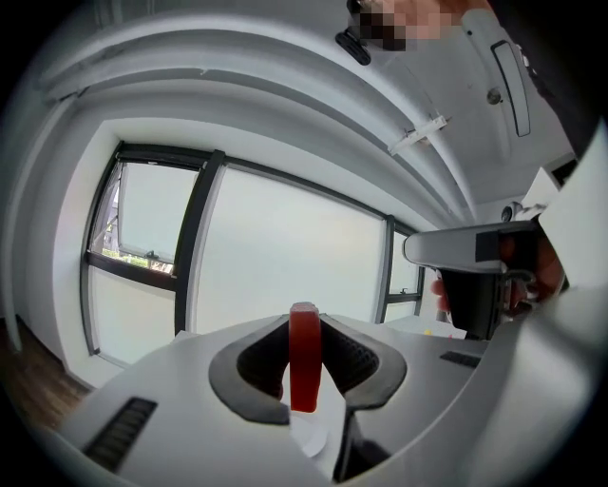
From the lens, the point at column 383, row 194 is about 101.7 centimetres away.
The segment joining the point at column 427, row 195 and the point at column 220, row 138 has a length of 186.5 centimetres.
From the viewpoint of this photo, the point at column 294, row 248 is 102.3 centimetres away.
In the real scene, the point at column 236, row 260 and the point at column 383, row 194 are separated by 117.7 centimetres, point to point.
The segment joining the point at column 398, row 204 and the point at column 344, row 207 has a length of 48.8 centimetres.
